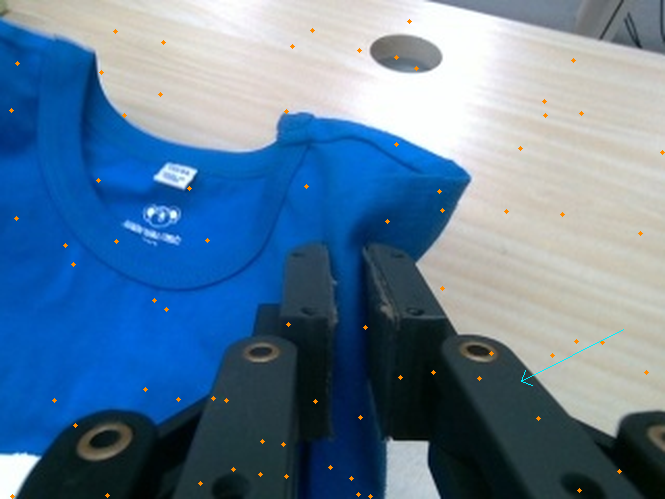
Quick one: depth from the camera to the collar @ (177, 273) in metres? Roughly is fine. 0.17 m.
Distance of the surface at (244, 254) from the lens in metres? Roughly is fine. I'd estimate 0.18 m.
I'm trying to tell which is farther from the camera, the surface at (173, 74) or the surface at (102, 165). The surface at (173, 74), I'd say.
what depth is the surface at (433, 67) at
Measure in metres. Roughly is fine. I'd say 0.32 m.
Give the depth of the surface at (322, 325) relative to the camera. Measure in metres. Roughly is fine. Estimated at 0.08 m.
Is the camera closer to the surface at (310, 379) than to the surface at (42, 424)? yes
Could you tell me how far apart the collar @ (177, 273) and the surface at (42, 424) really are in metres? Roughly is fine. Somewhere around 0.07 m.
